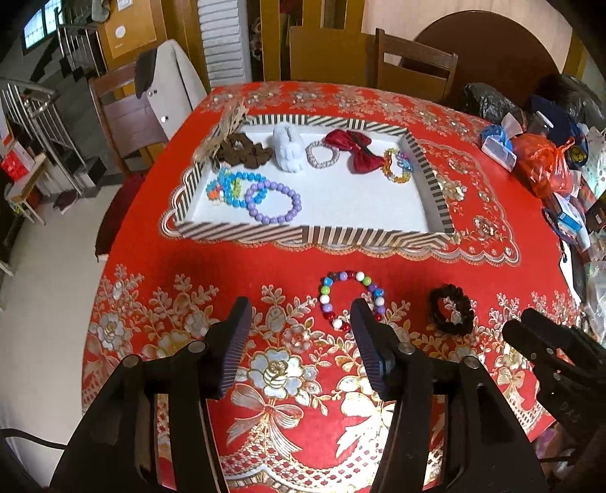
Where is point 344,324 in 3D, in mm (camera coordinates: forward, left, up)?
(218, -43, -75)

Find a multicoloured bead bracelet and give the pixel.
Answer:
(323,291)

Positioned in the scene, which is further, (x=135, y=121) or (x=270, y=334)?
(x=135, y=121)

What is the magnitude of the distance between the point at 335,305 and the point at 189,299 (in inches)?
6.05

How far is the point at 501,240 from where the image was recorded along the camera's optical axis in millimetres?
278

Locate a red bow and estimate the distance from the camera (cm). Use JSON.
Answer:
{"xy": [354, 149], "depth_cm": 33.8}

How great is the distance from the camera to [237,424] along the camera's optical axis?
167 millimetres

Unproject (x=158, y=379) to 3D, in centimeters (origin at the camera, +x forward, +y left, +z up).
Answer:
(6.2, 5.1, -4.7)

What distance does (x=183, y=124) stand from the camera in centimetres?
40.9

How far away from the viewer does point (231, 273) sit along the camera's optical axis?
24.4cm

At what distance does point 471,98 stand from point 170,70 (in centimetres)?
112.3

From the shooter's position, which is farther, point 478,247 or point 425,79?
point 425,79

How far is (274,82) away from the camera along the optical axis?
52.0 cm

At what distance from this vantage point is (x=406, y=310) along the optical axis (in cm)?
22.6

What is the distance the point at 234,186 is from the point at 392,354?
0.284 meters

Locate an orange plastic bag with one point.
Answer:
[545, 167]

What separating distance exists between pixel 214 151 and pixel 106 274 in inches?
9.14

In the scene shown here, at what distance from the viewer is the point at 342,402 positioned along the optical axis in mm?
181

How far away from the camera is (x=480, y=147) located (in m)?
0.420

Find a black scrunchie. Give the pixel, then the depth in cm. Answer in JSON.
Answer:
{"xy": [435, 307], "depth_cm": 22.1}

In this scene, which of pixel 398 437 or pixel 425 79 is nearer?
pixel 398 437

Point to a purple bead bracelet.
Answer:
(272,203)

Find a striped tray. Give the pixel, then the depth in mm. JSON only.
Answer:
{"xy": [310, 233], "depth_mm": 241}
